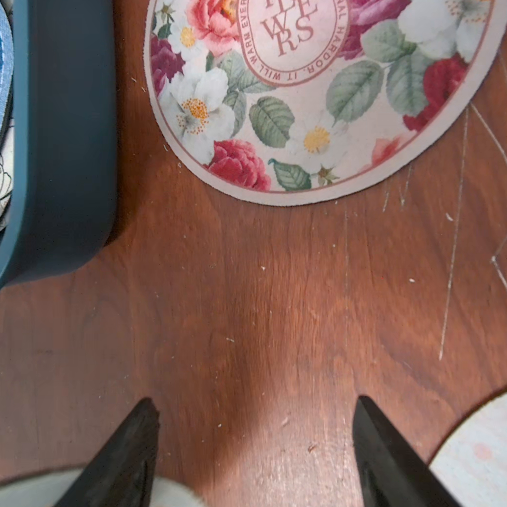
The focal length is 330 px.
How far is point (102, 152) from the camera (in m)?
0.175
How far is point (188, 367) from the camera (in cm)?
18.2
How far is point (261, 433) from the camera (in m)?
0.166
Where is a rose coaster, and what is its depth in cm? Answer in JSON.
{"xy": [311, 55], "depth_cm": 15.9}
